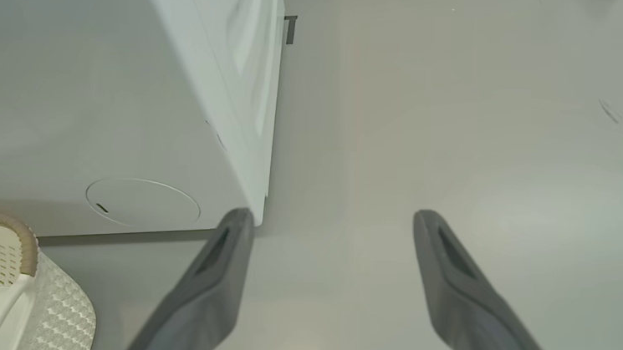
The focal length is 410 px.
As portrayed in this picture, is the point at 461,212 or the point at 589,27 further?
the point at 589,27

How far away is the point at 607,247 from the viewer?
0.415 metres

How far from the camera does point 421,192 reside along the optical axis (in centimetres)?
47.6

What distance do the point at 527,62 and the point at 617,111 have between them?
0.135 m

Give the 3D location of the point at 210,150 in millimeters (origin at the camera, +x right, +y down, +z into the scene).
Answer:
(-79, -19, 326)

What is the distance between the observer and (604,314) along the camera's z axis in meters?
0.377

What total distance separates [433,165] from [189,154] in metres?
0.296

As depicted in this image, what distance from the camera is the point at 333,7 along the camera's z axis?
712 millimetres

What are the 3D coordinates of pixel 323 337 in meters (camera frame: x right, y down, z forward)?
(0.011, 0.155, 0.391)

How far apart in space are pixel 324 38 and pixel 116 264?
44.7cm

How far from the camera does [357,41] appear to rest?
2.135 ft

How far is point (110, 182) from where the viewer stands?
0.360 metres

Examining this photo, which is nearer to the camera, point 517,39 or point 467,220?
point 467,220

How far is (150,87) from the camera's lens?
269 mm

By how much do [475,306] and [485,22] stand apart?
0.680m

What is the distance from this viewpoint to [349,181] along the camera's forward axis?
494 mm

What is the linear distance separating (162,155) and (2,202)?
18.7cm

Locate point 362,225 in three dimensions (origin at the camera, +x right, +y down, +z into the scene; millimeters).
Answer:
(57, 56, 457)

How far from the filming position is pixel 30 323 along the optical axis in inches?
11.85

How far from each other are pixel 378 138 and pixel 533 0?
395 mm

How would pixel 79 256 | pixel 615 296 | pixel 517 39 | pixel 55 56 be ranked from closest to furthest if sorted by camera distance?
pixel 55 56 → pixel 615 296 → pixel 79 256 → pixel 517 39

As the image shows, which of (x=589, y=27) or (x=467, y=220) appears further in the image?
(x=589, y=27)

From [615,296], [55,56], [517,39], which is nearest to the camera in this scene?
[55,56]
